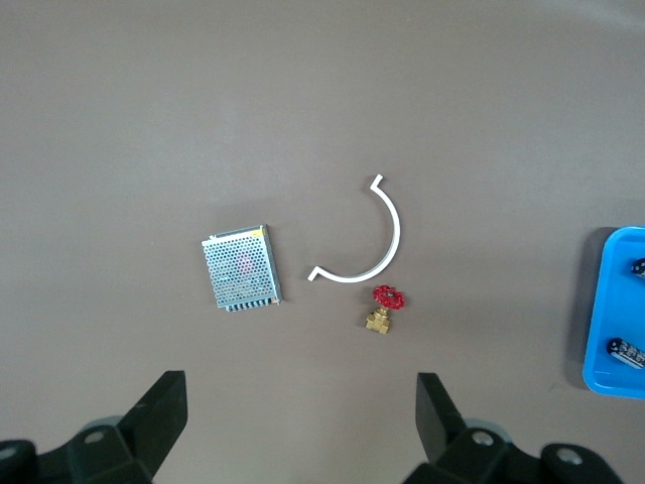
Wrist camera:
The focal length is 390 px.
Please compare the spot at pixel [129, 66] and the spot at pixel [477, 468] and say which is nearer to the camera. the spot at pixel [477, 468]
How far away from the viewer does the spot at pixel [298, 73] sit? 60.9 cm
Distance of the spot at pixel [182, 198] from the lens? 64.4 cm
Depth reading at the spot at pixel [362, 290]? 64.1 cm
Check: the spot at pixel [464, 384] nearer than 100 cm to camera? yes
